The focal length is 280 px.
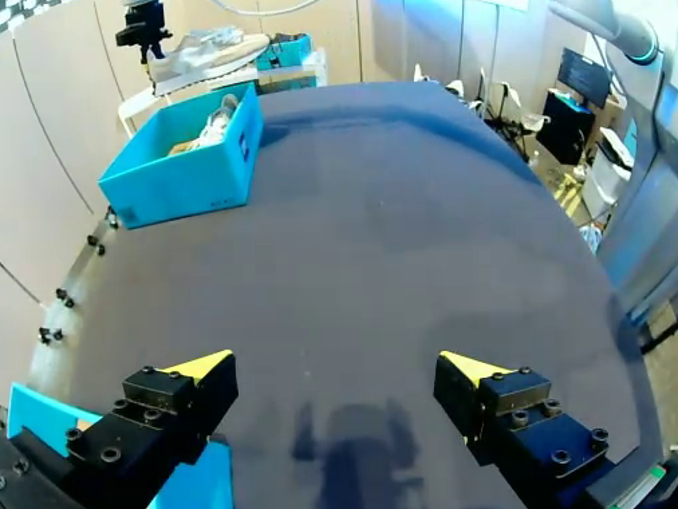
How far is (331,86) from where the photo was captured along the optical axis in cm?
92.6

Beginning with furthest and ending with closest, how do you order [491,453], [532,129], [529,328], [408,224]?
[532,129] > [408,224] > [529,328] > [491,453]

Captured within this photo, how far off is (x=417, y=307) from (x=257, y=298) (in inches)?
8.59

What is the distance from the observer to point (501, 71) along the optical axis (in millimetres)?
1698

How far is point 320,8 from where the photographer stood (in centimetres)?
160.1

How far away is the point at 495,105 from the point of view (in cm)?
165.7

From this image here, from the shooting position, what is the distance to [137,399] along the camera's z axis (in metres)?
0.061

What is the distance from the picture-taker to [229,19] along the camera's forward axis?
5.347ft

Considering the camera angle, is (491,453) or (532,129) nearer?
(491,453)

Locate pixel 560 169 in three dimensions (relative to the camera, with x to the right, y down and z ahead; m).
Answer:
(1.937, -0.731, 1.831)

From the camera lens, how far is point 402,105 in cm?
77.9

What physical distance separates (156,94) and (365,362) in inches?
26.27

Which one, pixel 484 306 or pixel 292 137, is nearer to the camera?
pixel 484 306

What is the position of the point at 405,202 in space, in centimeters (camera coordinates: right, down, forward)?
(11.7, -9.1, 48.7)

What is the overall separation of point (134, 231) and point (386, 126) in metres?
0.663

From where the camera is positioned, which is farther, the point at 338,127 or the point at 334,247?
the point at 338,127

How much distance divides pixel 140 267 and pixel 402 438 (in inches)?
19.95

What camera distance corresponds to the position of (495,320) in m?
0.334

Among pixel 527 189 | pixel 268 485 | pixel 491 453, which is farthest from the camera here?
pixel 527 189

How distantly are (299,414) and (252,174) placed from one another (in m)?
0.476

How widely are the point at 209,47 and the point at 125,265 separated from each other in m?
0.470

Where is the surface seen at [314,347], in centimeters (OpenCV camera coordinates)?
(-3.0, 11.4, 33.4)

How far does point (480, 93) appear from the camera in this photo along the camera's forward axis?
70.01 inches
